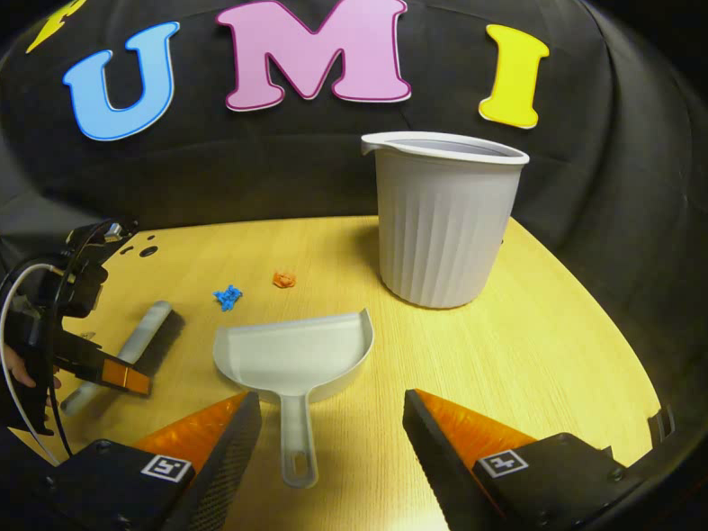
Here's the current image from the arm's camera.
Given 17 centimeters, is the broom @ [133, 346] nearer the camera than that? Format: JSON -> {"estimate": false}
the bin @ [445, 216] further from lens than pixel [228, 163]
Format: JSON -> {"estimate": false}
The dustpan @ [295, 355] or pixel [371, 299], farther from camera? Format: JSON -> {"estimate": "pixel [371, 299]"}
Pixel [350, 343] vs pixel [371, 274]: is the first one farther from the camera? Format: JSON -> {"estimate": false}
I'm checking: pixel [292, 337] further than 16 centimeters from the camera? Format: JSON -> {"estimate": true}
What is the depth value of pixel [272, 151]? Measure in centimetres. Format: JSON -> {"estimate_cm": 53.6}
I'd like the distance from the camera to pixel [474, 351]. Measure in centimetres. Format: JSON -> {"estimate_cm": 34.6}
